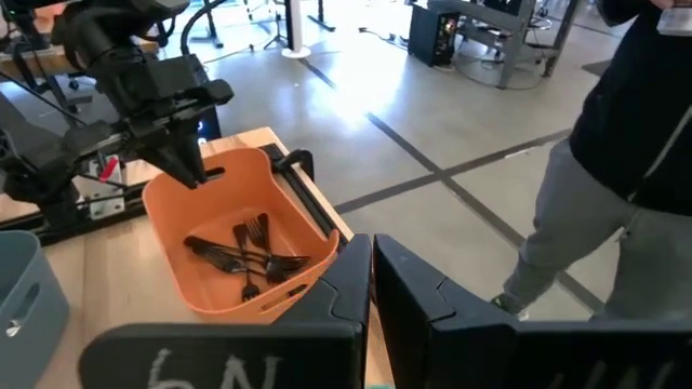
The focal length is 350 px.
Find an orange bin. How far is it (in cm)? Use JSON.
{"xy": [200, 212], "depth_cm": 57.4}
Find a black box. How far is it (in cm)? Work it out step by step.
Pixel: (434, 17)
Endpoints: (410, 30), (454, 37)
Apparent span = √((454 - 410)² + (37 - 30)²) = 45 px
True span ≈ 47.0 cm
Distance = focal length × true span / apparent span = 350 × 47.0 / 45 = 365.6 cm
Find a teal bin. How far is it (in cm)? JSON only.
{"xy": [35, 308], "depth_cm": 38.7}
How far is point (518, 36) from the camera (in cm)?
294.1
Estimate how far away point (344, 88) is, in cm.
315.0
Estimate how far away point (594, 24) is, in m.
4.760
